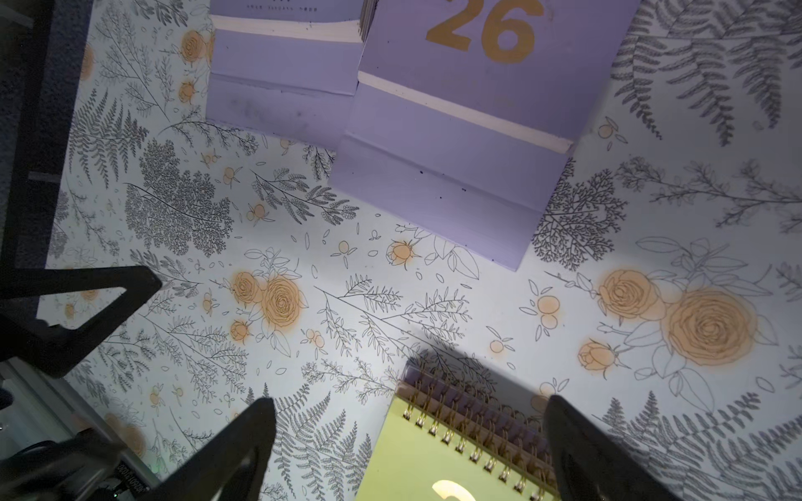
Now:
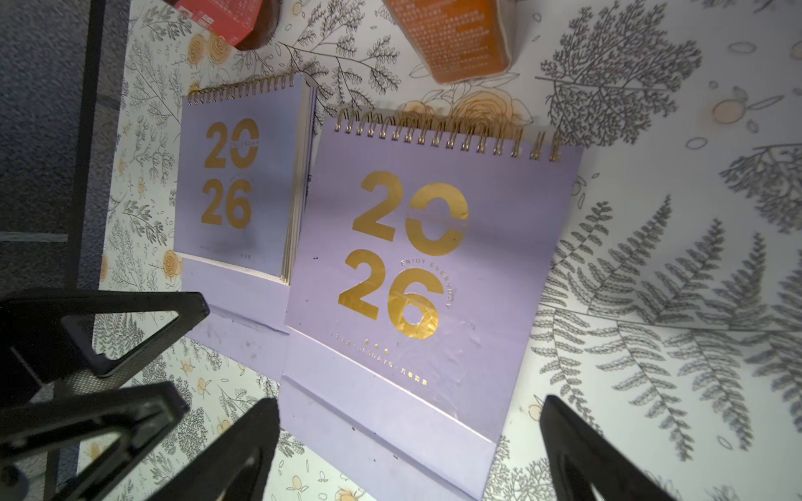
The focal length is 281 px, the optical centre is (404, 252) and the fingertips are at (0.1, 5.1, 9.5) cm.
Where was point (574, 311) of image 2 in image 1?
[656, 36]
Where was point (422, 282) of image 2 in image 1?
[521, 7]
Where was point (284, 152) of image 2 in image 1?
out of view
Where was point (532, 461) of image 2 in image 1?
[594, 174]
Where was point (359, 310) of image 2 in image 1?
[449, 44]
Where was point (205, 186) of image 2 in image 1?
out of view
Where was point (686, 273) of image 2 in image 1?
out of view
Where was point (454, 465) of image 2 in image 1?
[522, 186]
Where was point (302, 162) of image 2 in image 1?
out of view
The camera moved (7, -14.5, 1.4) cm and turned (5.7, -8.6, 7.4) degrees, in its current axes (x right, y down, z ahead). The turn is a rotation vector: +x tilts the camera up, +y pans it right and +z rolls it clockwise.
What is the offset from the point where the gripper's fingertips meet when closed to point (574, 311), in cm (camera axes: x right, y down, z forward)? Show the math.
Same point in image 1: (656, 36)
Lens distortion: small
Corrected for the turn = (656, 36) rotated by (-5.7, 8.6, -7.4) degrees = (686, 15)
Disparity in y = 15 - 311 = -296 px
Pixels from centre = 15 - 252 = -237 px
Depth = (focal length × move down - pixels from centre × move ahead) / disparity = (281 × (-14.5) - (-237) × 1.4) / (-296) = (-4074.5 - (-331.8)) / (-296) = -3742.7 / (-296) = 12.6 cm
Right of the camera = (x - centre x) × depth / focal length = (574 - 404) × 12.6 / 281 = 7.6 cm
Down from the camera = (y - centre y) × depth / focal length = (311 - 252) × 12.6 / 281 = 2.6 cm
Offset = (right, down, depth) - fingertips = (7.6, 2.6, 12.6) - (0.1, 5.1, 9.5) = (7.5, -2.5, 3.1) cm
If I closed now, would that point be between the fingertips? no
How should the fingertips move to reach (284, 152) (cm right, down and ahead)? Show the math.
Same point in image 1: out of view, so can't triangulate
Depth ≈ 20.2 cm
Right of the camera ≈ -8.6 cm
Down from the camera ≈ -6.7 cm
Offset = (right, down, depth) - fingertips = (-8.6, -6.7, 20.2) - (0.1, 5.1, 9.5) = (-8.7, -11.8, 10.7) cm
If I closed now, would that point be between the fingertips? no
